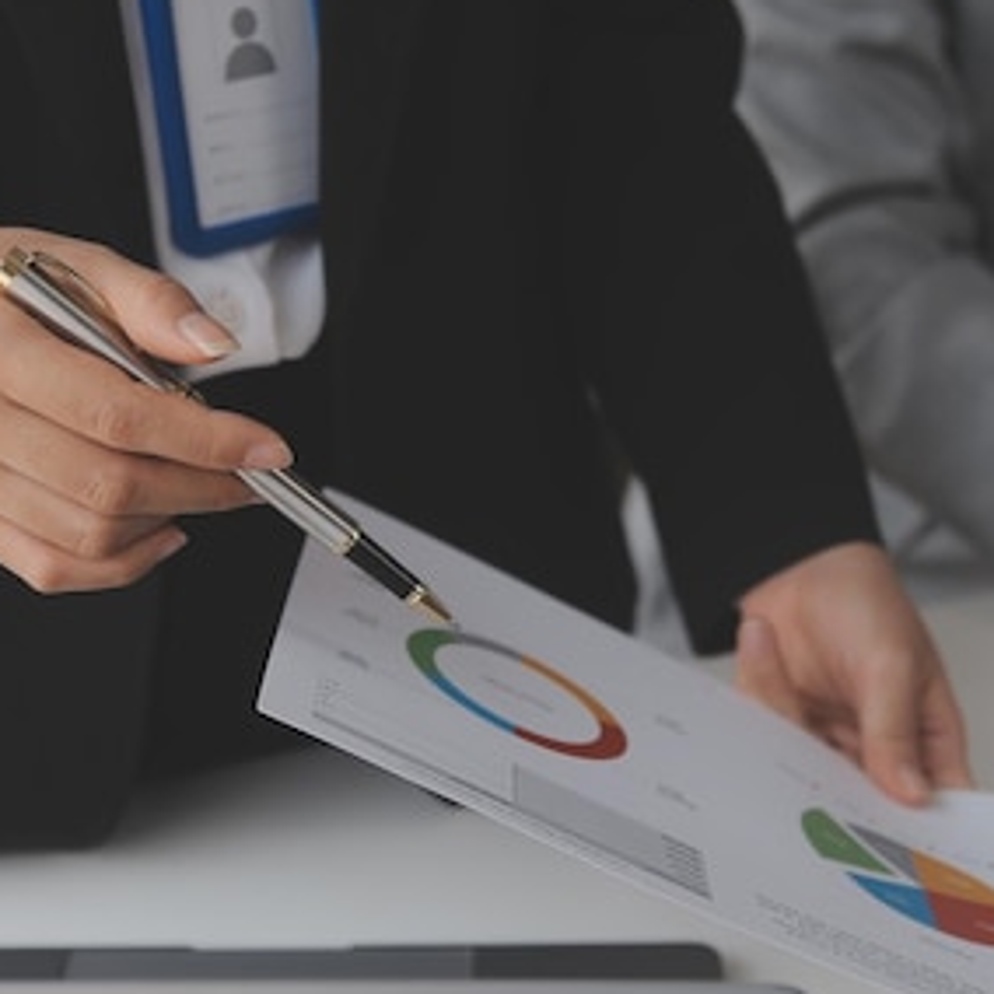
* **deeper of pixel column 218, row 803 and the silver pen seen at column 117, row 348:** Pixel column 218, row 803
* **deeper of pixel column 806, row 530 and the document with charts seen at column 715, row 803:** Pixel column 806, row 530
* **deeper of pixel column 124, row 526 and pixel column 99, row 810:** Pixel column 99, row 810
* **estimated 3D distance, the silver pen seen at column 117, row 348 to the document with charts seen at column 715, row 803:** 21 cm
